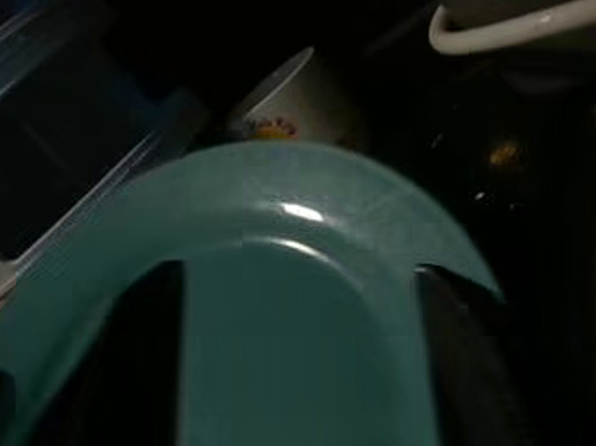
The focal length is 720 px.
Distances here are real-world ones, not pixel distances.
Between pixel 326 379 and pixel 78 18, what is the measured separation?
310 mm

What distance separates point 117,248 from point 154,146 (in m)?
0.17

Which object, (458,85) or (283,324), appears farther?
(458,85)

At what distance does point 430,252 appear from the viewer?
0.735ft

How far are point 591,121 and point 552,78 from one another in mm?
29

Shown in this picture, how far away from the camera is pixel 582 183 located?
32.9 cm

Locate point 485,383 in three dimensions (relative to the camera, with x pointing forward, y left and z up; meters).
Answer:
(0.085, -0.021, -0.018)

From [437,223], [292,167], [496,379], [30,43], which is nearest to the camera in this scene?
[496,379]

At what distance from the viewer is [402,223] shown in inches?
9.20

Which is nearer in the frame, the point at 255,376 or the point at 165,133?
the point at 255,376

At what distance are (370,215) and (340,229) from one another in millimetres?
13

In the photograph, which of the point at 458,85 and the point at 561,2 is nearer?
the point at 561,2

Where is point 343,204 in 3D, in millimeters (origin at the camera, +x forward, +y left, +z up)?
(250, -15, 7)

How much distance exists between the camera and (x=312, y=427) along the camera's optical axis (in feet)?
0.73

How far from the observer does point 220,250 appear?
0.27 metres

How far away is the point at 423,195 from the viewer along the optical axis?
23.1 cm

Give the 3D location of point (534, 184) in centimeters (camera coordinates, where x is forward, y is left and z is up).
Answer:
(32.9, -10.5, 1.8)

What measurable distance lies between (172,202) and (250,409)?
0.288ft

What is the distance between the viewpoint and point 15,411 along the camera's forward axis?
27.6 cm

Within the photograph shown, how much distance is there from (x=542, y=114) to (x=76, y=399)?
340mm

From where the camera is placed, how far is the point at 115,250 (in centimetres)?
28.4

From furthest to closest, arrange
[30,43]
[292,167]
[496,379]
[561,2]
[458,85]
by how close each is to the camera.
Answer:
[458,85] > [30,43] > [561,2] > [292,167] > [496,379]

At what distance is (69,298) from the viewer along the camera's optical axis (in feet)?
0.93
